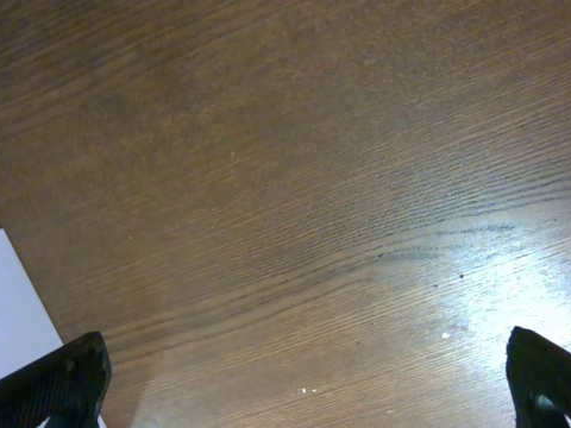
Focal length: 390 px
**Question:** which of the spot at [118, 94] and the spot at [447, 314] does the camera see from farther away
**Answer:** spot at [447, 314]

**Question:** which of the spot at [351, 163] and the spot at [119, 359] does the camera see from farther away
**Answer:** spot at [119, 359]

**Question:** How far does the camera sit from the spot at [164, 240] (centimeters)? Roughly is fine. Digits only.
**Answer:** 25

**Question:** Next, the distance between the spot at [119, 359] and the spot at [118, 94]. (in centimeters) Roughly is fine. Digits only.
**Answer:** 18

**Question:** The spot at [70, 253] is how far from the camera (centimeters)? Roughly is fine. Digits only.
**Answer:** 25

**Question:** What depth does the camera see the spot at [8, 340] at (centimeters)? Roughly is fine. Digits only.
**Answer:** 23

